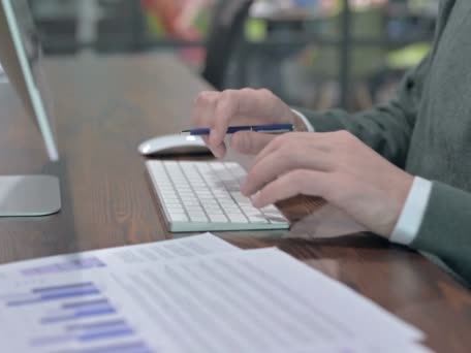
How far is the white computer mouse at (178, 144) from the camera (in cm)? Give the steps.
Endpoints: (137, 148), (206, 145)
Real span: about 8.1 cm
Span in the image = sqrt((206 - 137)^2 + (148 - 145)^2) = 69 px
Focal length: about 1860 px
Depth = focal length * real span / span in the image = 1860 * 8.1 / 69 = 218.3 cm
